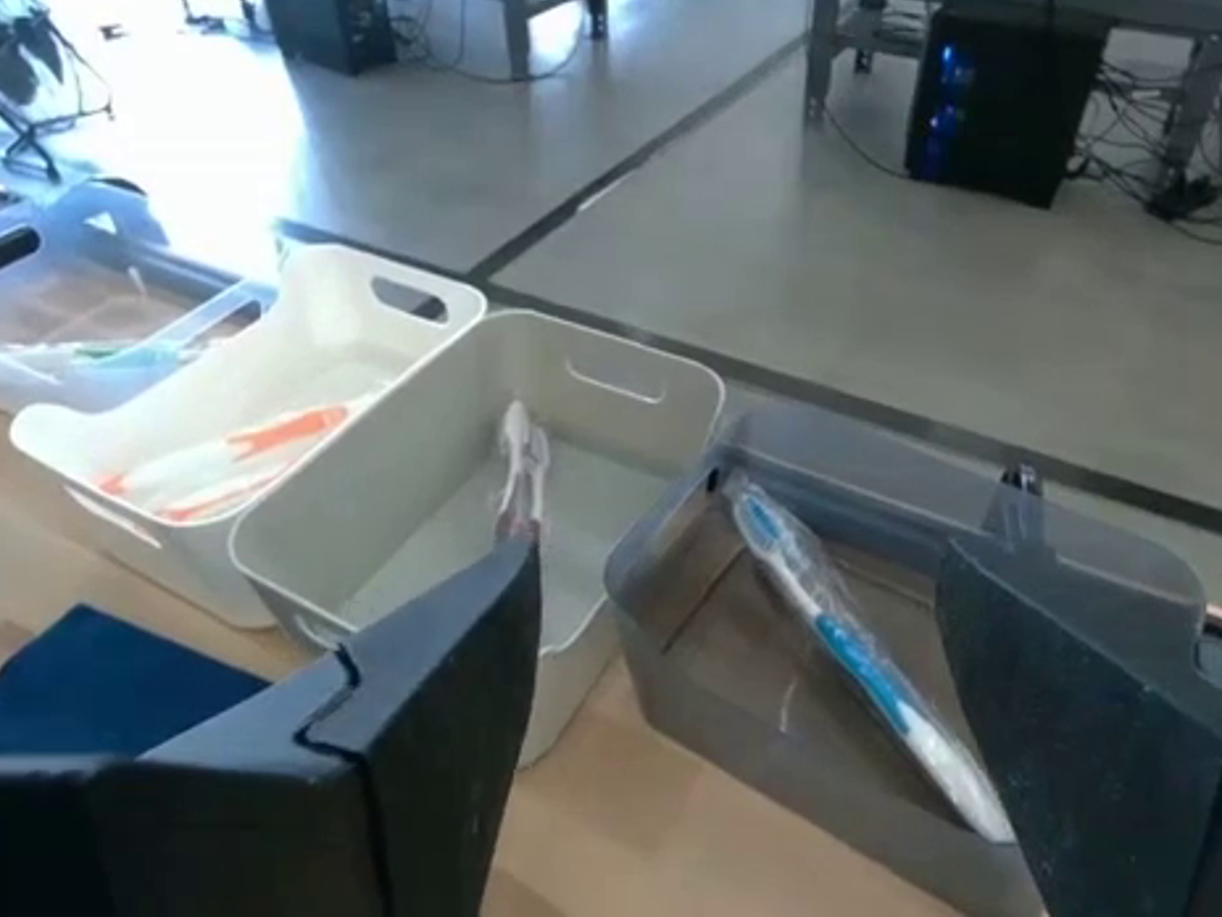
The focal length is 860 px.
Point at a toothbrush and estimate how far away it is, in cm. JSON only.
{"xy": [807, 583], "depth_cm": 37.1}
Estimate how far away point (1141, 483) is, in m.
1.684
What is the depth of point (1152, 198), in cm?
255.8
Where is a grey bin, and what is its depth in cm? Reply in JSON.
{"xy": [754, 731], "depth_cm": 31.2}
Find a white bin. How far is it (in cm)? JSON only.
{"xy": [375, 523], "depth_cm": 40.3}
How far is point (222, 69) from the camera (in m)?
3.296
